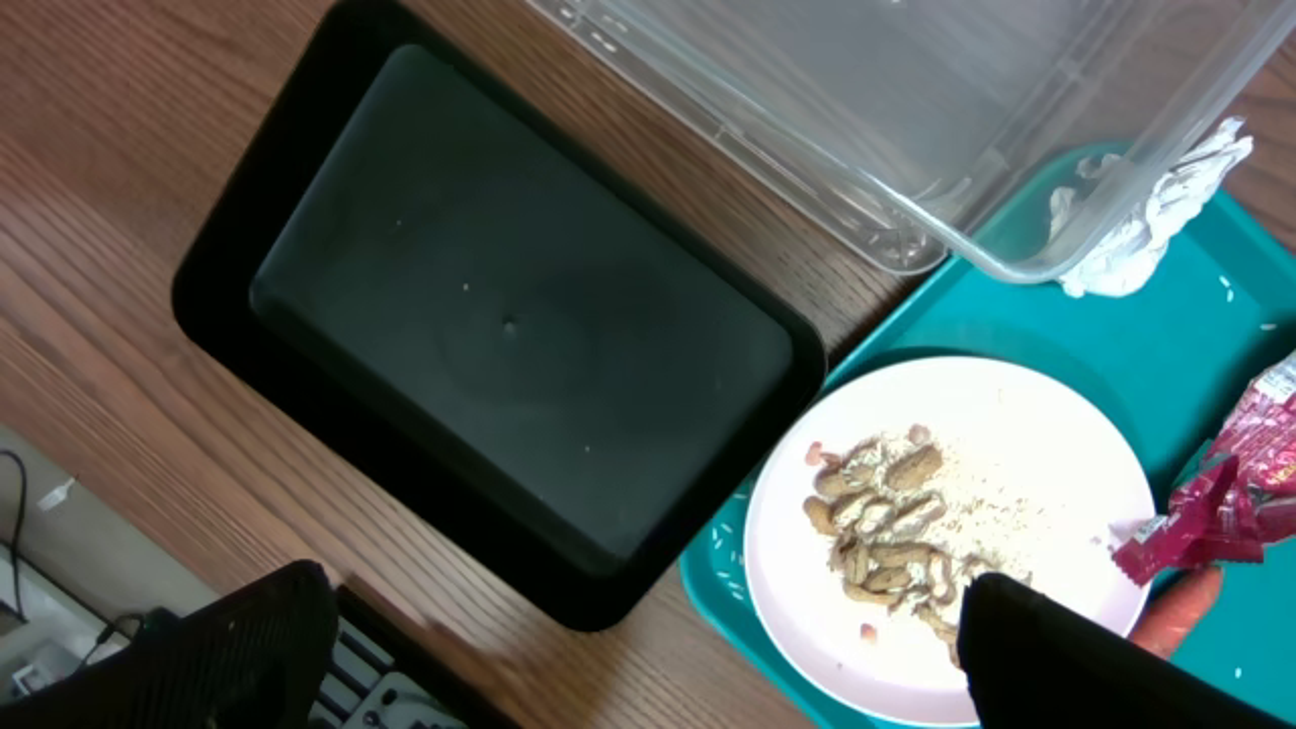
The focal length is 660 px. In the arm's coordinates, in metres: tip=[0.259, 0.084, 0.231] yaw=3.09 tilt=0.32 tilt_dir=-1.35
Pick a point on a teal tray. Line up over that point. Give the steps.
Teal tray: pixel (1159, 351)
Where the gripper would land: (690, 365)
Error right in the image ≈ 0.219 m
Error up in the image ≈ 0.012 m
Image right, in the arm's axes = (cos(yaw), sin(yaw)) = (cos(3.09), sin(3.09)) = (-0.999, 0.052)
Image up, in the arm's axes = (-sin(yaw), cos(yaw)) = (-0.052, -0.999)
Move = error right × image right + error up × image up = 0.219 × (-0.999, 0.052) + 0.012 × (-0.052, -0.999) = (-0.219, -0.001) m
Target = tip + move = (0.259, 0.084) + (-0.219, -0.001) = (0.040, 0.083) m
Distance to move = √((-0.219)² + (-0.001)²) = 0.219 m
Already lined up (within 0.02 m)? 0.219 ≥ 0.02, so no
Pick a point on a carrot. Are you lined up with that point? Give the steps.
Carrot: pixel (1181, 606)
Where the gripper would land: (690, 365)
Error right in the image ≈ 0.234 m
Error up in the image ≈ -0.106 m
Image right, in the arm's axes = (cos(yaw), sin(yaw)) = (cos(3.09), sin(3.09)) = (-0.999, 0.052)
Image up, in the arm's axes = (-sin(yaw), cos(yaw)) = (-0.052, -0.999)
Move = error right × image right + error up × image up = 0.234 × (-0.999, 0.052) + (-0.106) × (-0.052, -0.999) = (-0.228, 0.118) m
Target = tip + move = (0.259, 0.084) + (-0.228, 0.118) = (0.031, 0.202) m
Distance to move = √((-0.228)² + 0.118²) = 0.257 m
Lined up (within 0.02 m)? 0.257 ≥ 0.02, so no
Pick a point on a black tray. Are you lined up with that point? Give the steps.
Black tray: pixel (489, 322)
Where the gripper would land: (690, 365)
Error right in the image ≈ -0.103 m
Error up in the image ≈ 0.020 m
Image right, in the arm's axes = (cos(yaw), sin(yaw)) = (cos(3.09), sin(3.09)) = (-0.999, 0.052)
Image up, in the arm's axes = (-sin(yaw), cos(yaw)) = (-0.052, -0.999)
Move = error right × image right + error up × image up = -0.103 × (-0.999, 0.052) + 0.020 × (-0.052, -0.999) = (0.102, -0.025) m
Target = tip + move = (0.259, 0.084) + (0.102, -0.025) = (0.361, 0.059) m
Distance to move = √(0.102² + (-0.025)²) = 0.105 m
Lined up (within 0.02 m)? 0.105 ≥ 0.02, so no
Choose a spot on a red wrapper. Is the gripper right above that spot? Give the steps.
Red wrapper: pixel (1230, 515)
Where the gripper would land: (690, 365)
Error right in the image ≈ 0.242 m
Error up in the image ≈ -0.058 m
Image right, in the arm's axes = (cos(yaw), sin(yaw)) = (cos(3.09), sin(3.09)) = (-0.999, 0.052)
Image up, in the arm's axes = (-sin(yaw), cos(yaw)) = (-0.052, -0.999)
Move = error right × image right + error up × image up = 0.242 × (-0.999, 0.052) + (-0.058) × (-0.052, -0.999) = (-0.239, 0.071) m
Target = tip + move = (0.259, 0.084) + (-0.239, 0.071) = (0.020, 0.155) m
Distance to move = √((-0.239)² + 0.071²) = 0.249 m
Lined up (within 0.02 m)? 0.249 ≥ 0.02, so no
